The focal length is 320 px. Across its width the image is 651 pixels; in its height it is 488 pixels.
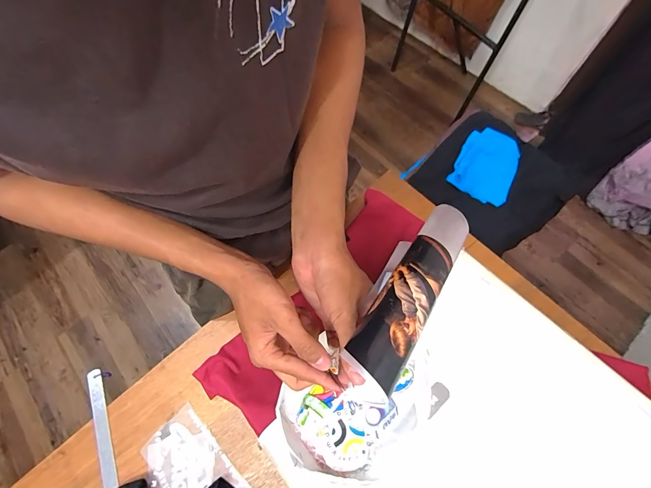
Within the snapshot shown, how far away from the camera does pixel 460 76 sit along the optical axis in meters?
1.903

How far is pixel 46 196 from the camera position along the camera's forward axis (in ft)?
1.018

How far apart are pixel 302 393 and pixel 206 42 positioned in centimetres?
39.2

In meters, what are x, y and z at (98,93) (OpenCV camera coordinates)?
(-0.139, -0.092, 0.196)

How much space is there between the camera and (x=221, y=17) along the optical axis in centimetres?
18.5

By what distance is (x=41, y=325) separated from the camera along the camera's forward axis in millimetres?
1465

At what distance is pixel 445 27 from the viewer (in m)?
1.753

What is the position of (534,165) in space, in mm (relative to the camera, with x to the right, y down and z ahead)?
(634, -239, 973)

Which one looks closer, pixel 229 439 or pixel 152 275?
pixel 229 439

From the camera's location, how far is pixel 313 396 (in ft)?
1.344

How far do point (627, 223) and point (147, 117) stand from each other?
2.059 meters

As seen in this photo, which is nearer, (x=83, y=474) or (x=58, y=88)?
(x=58, y=88)

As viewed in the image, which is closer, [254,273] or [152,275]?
[254,273]

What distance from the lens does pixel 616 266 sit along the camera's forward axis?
4.818 ft

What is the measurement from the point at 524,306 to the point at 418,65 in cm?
201.4

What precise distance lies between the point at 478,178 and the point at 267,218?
2.603 feet

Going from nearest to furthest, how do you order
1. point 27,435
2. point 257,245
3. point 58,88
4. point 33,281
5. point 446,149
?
point 58,88 < point 257,245 < point 446,149 < point 27,435 < point 33,281

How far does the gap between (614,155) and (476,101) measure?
0.777 meters

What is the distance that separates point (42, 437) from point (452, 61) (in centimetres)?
274.4

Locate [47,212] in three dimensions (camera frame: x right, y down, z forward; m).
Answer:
(-0.272, -0.031, 0.313)

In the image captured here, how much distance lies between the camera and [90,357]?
1.405 meters

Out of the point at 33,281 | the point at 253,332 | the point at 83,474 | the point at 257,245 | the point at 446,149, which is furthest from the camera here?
the point at 33,281

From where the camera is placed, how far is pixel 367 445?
38.6 cm
